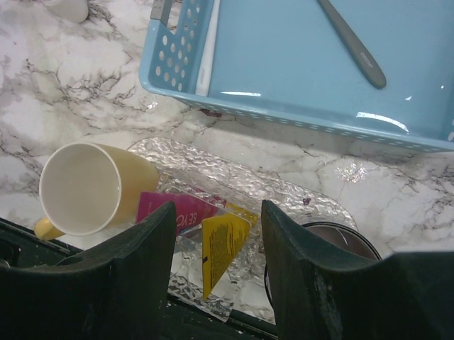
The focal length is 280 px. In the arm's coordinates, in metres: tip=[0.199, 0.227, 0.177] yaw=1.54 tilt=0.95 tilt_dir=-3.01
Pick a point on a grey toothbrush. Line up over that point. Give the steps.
Grey toothbrush: pixel (362, 56)
Spot straight below the gripper: (257, 199)
Error right in the image: about 0.111 m
Error up in the image: about 0.142 m
Image right, in the arm's axes = (cos(yaw), sin(yaw)) = (cos(1.54), sin(1.54)) = (0.031, 1.000)
Image up, in the arm's axes = (-sin(yaw), cos(yaw)) = (-1.000, 0.031)
Move = error right * image right + error up * image up = 0.111 * (0.031, 1.000) + 0.142 * (-1.000, 0.031) = (-0.139, 0.115) m
Goal = tip + move = (0.199, 0.227) + (-0.139, 0.115) = (0.060, 0.342) m
Distance to move = sqrt((-0.139)^2 + 0.115^2) = 0.180 m
Lined up before moving (within 0.02 m)? 0.180 >= 0.02, so no
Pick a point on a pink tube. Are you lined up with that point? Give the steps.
Pink tube: pixel (193, 210)
Spot straight below the gripper: (257, 199)
Error right in the image: about -0.043 m
Error up in the image: about -0.007 m
Image right, in the arm's axes = (cos(yaw), sin(yaw)) = (cos(1.54), sin(1.54)) = (0.031, 1.000)
Image up, in the arm's axes = (-sin(yaw), cos(yaw)) = (-1.000, 0.031)
Move = error right * image right + error up * image up = -0.043 * (0.031, 1.000) + (-0.007) * (-1.000, 0.031) = (0.006, -0.043) m
Goal = tip + move = (0.199, 0.227) + (0.006, -0.043) = (0.205, 0.184) m
Distance to move = sqrt(0.006^2 + (-0.043)^2) = 0.043 m
Lined up (within 0.02 m)? 0.043 >= 0.02, so no
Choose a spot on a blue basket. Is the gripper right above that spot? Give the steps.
Blue basket: pixel (284, 70)
Spot straight below the gripper: (257, 199)
Error right in the image: about 0.034 m
Error up in the image: about 0.139 m
Image right, in the arm's axes = (cos(yaw), sin(yaw)) = (cos(1.54), sin(1.54)) = (0.031, 1.000)
Image up, in the arm's axes = (-sin(yaw), cos(yaw)) = (-1.000, 0.031)
Move = error right * image right + error up * image up = 0.034 * (0.031, 1.000) + 0.139 * (-1.000, 0.031) = (-0.138, 0.038) m
Goal = tip + move = (0.199, 0.227) + (-0.138, 0.038) = (0.061, 0.265) m
Distance to move = sqrt((-0.138)^2 + 0.038^2) = 0.143 m
Lined up (within 0.02 m)? 0.143 >= 0.02, so no
